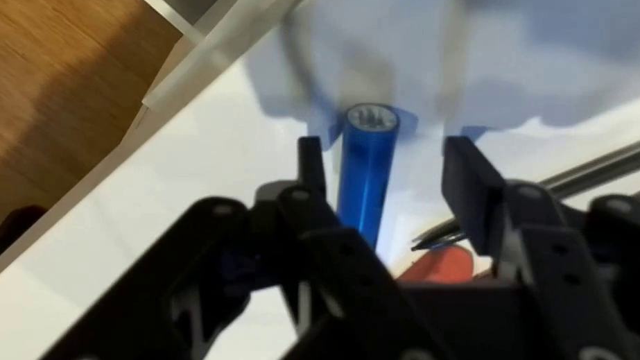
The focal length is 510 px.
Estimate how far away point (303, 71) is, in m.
0.170
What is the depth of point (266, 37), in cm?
16.5
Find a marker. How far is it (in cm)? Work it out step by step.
Pixel: (365, 175)
Opposite edges: (340, 169), (389, 179)
Size in the image = √((389 − 340)² + (179 − 169)²) = 50 px
True size ≈ 1.7 cm
Distance from the camera = focal length × true size ÷ size in the image = 510 × 1.7 ÷ 50 = 17.3 cm
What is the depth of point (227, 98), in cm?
17.7
